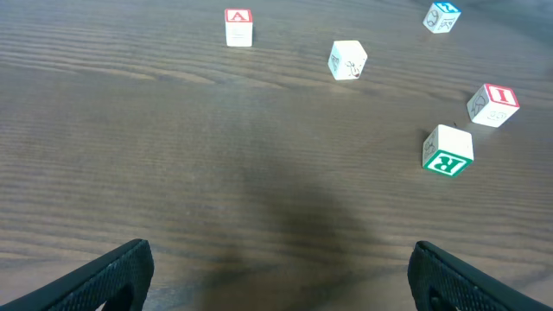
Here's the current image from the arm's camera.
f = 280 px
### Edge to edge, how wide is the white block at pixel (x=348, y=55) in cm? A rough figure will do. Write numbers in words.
Four centimetres

